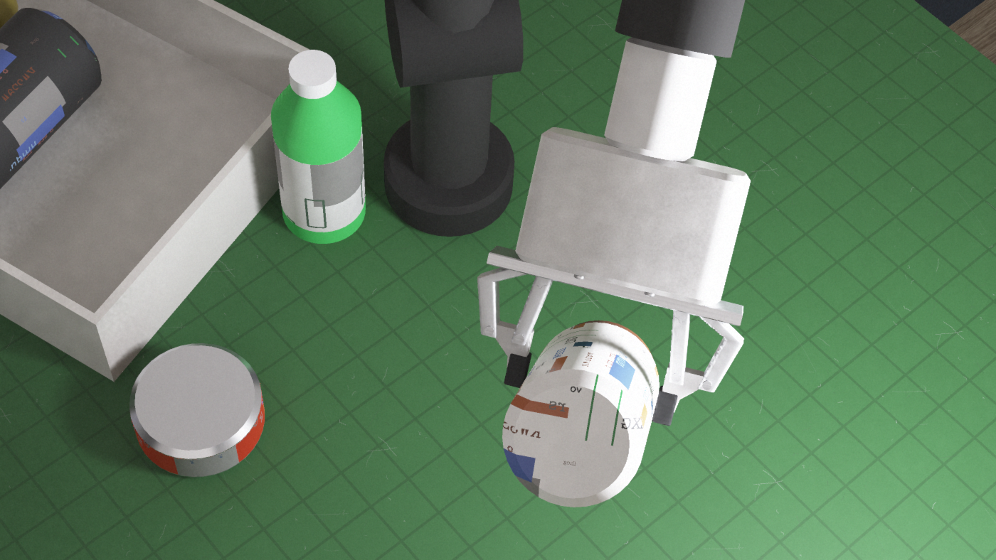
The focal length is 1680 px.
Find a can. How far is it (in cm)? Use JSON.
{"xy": [197, 410], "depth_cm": 108.0}
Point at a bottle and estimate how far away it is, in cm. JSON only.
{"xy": [319, 151], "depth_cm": 110.2}
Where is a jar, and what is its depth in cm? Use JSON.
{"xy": [583, 415], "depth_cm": 74.6}
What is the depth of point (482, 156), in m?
1.171
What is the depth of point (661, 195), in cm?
77.3
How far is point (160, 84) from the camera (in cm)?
126.1
